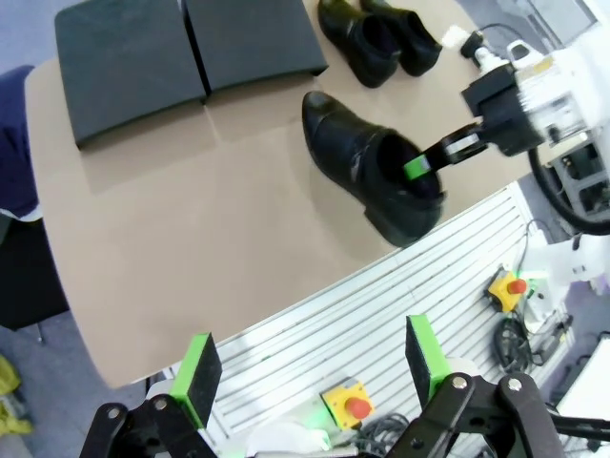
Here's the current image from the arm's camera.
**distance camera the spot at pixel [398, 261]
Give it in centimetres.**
Around 74.6 centimetres.

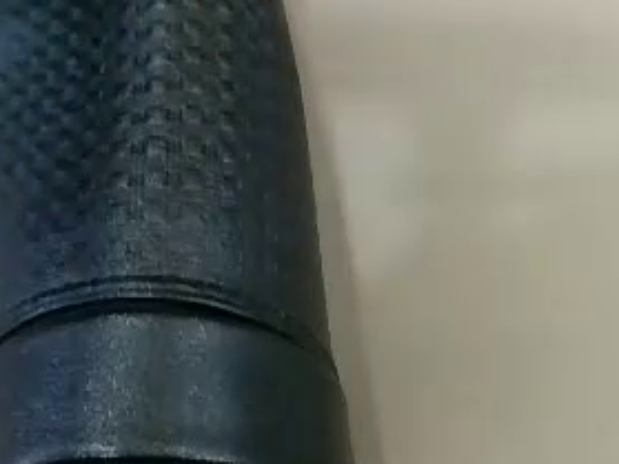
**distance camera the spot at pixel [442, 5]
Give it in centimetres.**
Around 18.3 centimetres.

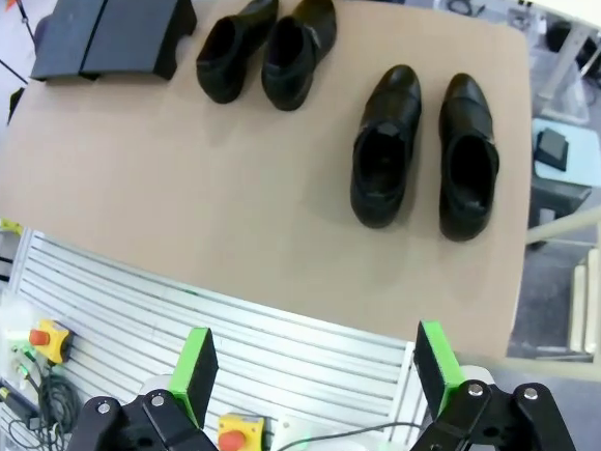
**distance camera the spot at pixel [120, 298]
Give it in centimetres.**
Around 73.4 centimetres.

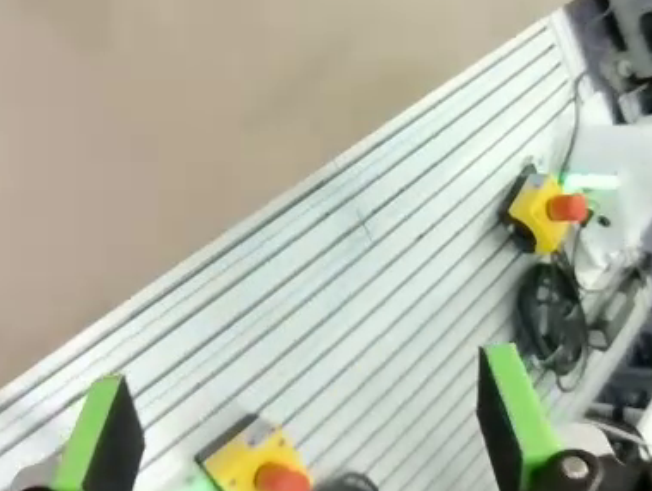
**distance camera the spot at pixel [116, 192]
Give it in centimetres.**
Around 37.7 centimetres.

